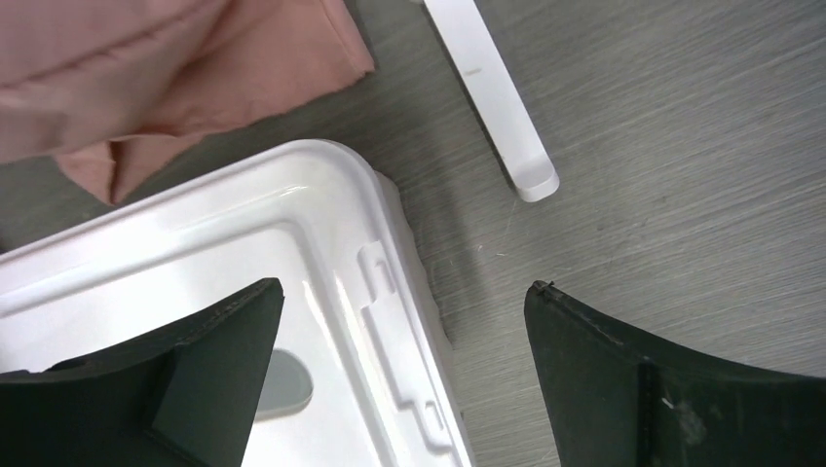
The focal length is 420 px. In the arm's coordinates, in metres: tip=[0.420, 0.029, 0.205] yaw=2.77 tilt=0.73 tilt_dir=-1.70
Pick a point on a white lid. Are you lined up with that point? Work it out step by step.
White lid: pixel (287, 218)
Where the gripper would land if it went straight down: (452, 222)
Offset right in the picture: about -0.060 m
Offset up in the picture: about 0.019 m
Picture right, in the arm's axes = (cos(yaw), sin(yaw)) = (cos(2.77), sin(2.77)) = (-0.932, 0.363)
Picture up, in the arm's axes = (-sin(yaw), cos(yaw)) = (-0.363, -0.932)
Move = offset right * picture right + offset up * picture up = -0.060 * (-0.932, 0.363) + 0.019 * (-0.363, -0.932) = (0.049, -0.039) m
Target = tip + move = (0.420, 0.029) + (0.049, -0.039) = (0.469, -0.010) m
Distance to move = sqrt(0.049^2 + (-0.039)^2) = 0.063 m
Lined up (within 0.02 m)? 0.063 >= 0.02, so no
